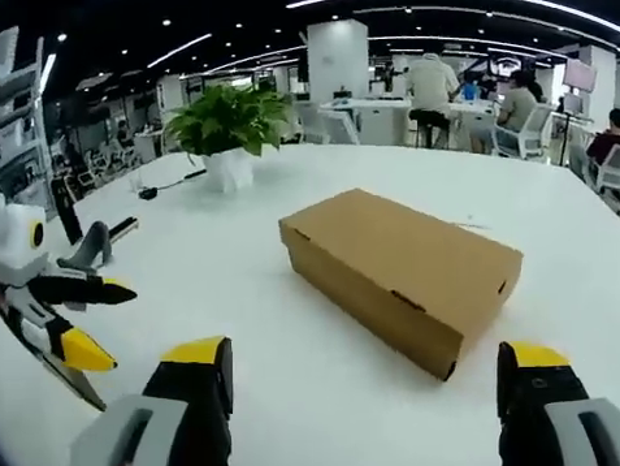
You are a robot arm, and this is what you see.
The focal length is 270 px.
> So how far away from us is the spot at pixel 508,287 in this picture?
Close to 23.8 centimeters.
> How far does the camera sit from the spot at pixel 365,315?
Looks like 30.4 centimeters.
> Check whether the spot at pixel 546,46 lies at a greater depth than the spot at pixel 490,285.
Yes
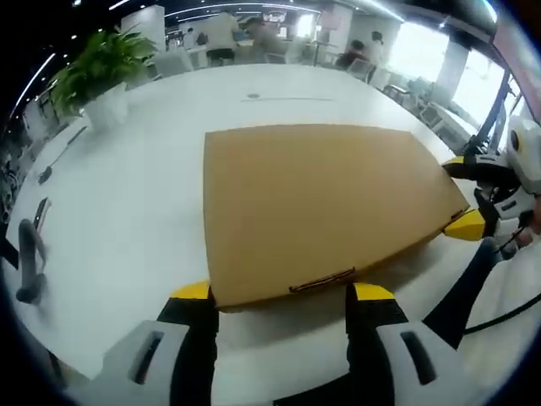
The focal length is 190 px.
> So how far away from us is the spot at pixel 238,343 in this picture?
Close to 13.5 centimeters.
> How far does the camera sit from the spot at pixel 156,290?
Looks like 15.8 centimeters.
> Check whether the spot at pixel 384,260 lies at a greater depth than the spot at pixel 258,95.
No
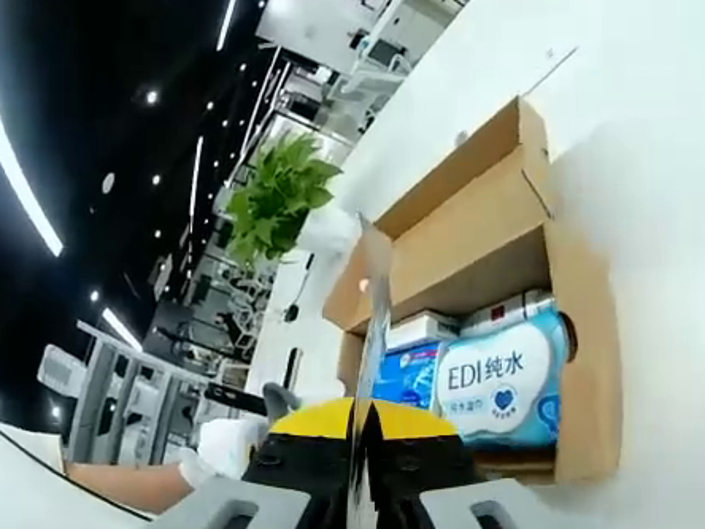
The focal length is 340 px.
> So how far away from us is the spot at pixel 297,469 in this picture?
Close to 6.7 centimeters.
> How far does the camera sit from the spot at pixel 242,7?
Looks like 376.5 centimeters.
> Check whether the spot at pixel 126,474 lies at a greater depth than the spot at pixel 138,358.
No
